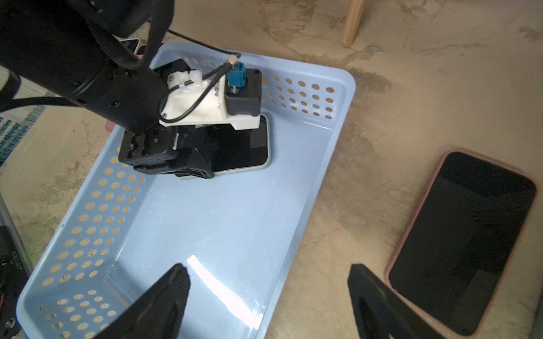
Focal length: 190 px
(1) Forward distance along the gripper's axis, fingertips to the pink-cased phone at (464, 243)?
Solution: The forward offset of the pink-cased phone at (464, 243) from the gripper's fingertips along the gripper's axis is 7.1 centimeters.
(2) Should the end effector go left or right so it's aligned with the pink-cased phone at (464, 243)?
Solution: Aligning the TCP with the pink-cased phone at (464, 243) requires a shift to the right.
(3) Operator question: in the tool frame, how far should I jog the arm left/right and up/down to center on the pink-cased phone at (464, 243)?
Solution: To line the gripper up with the pink-cased phone at (464, 243) in its own frame, it should move 18.5 centimeters to the right and 5.3 centimeters down.
